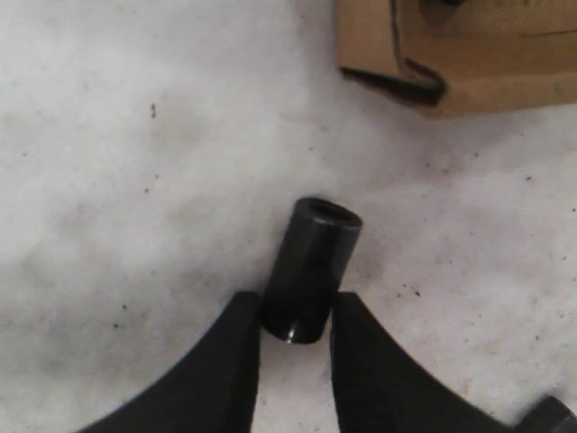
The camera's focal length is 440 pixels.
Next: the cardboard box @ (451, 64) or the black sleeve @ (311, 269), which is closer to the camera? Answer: the cardboard box
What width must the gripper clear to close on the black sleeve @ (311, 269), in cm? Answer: about 1.7 centimeters
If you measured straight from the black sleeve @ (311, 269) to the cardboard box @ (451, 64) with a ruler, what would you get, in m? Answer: about 0.054 meters
